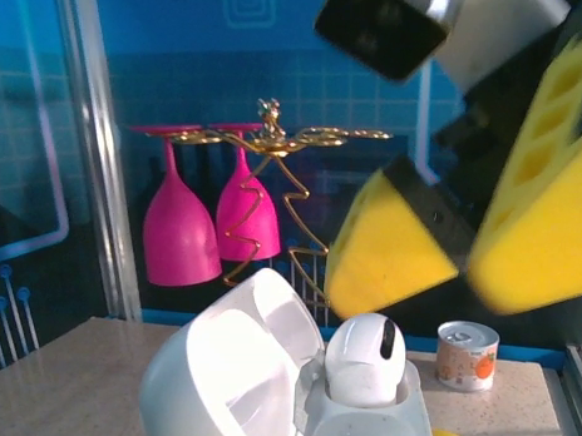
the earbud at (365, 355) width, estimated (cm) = 1.4
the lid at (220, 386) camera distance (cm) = 5.5
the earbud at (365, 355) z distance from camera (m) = 0.084
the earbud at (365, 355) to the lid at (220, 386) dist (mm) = 34
